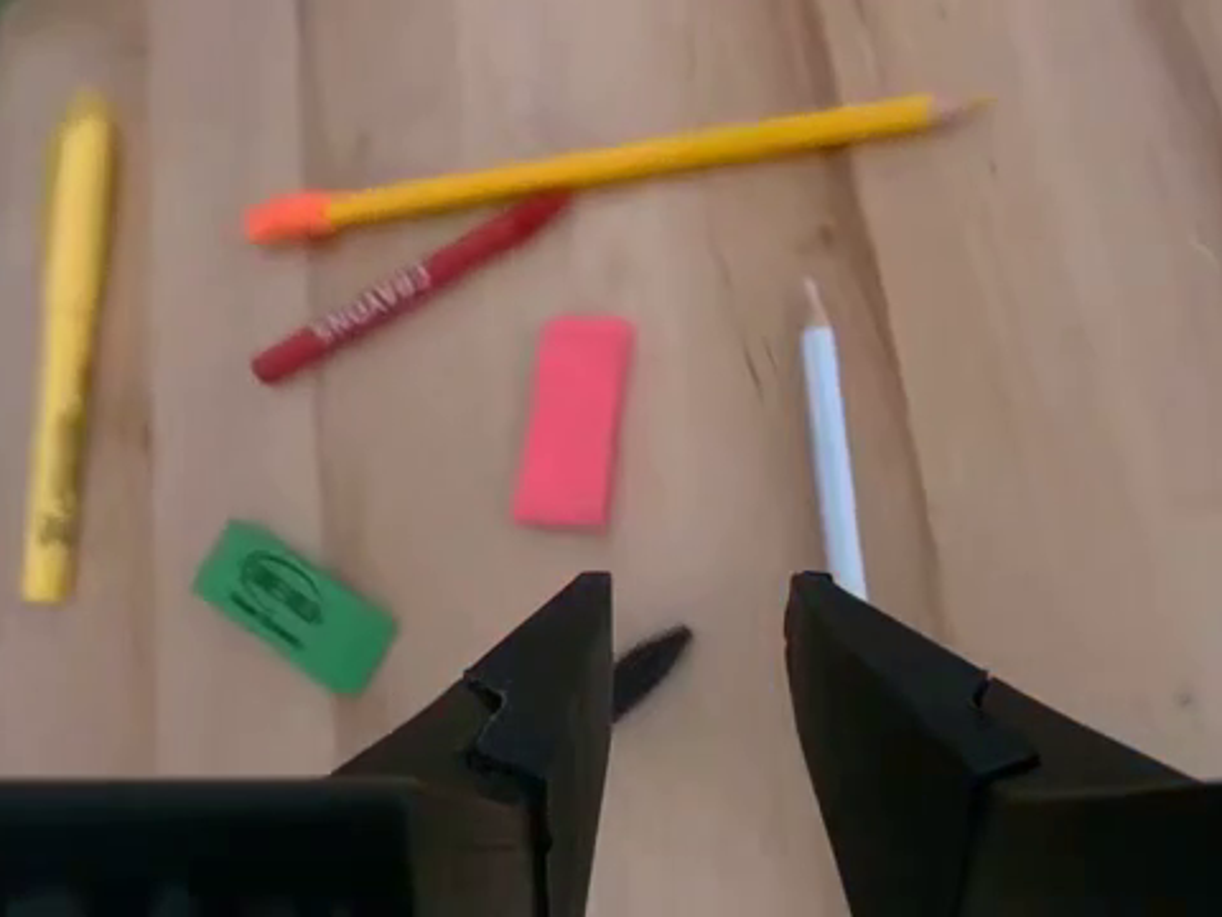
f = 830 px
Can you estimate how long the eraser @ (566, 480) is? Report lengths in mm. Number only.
49
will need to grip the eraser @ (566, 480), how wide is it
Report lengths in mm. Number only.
19
